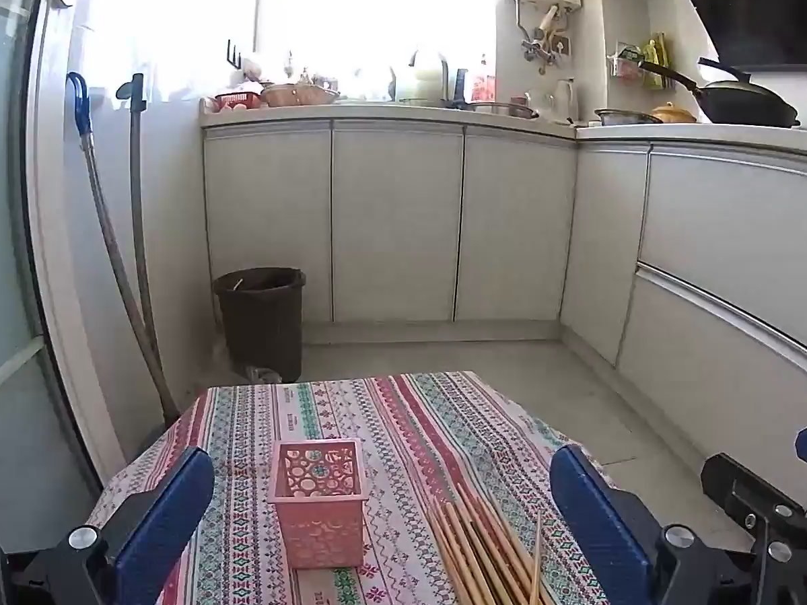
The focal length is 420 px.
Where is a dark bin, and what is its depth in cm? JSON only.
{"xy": [258, 299], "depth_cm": 101.3}
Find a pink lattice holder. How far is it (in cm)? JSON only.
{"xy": [322, 529], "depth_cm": 31.3}
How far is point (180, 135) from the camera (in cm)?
92.4
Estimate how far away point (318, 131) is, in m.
1.118
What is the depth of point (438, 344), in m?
1.428
